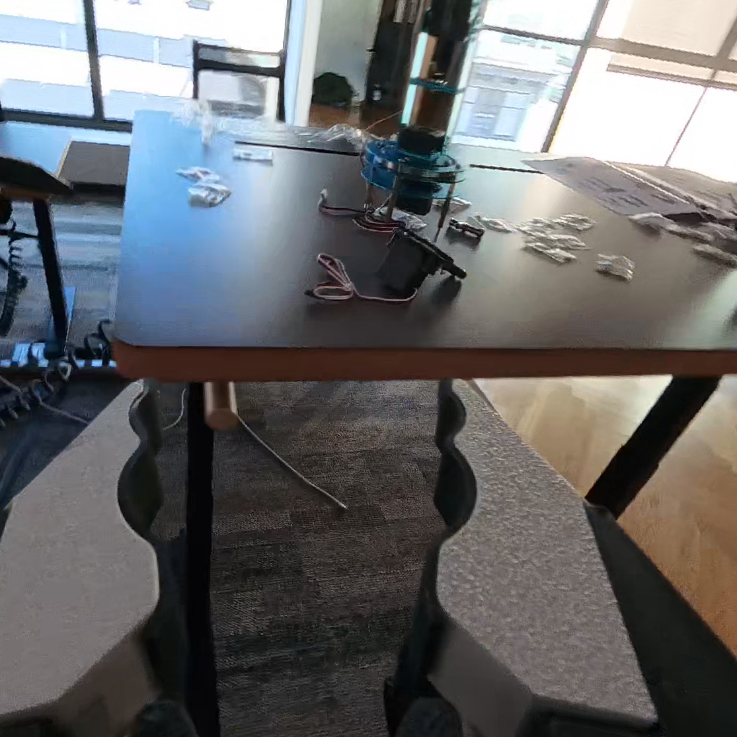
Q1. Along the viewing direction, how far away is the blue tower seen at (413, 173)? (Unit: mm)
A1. 618 mm

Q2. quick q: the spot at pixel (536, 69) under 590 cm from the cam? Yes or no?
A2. yes

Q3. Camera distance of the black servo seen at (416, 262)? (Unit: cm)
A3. 49.4 cm

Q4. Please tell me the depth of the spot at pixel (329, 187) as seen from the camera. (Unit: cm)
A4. 74.9 cm

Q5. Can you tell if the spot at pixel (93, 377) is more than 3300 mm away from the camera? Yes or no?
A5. no

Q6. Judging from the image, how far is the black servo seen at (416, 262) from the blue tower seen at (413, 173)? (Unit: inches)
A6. 6.7 in

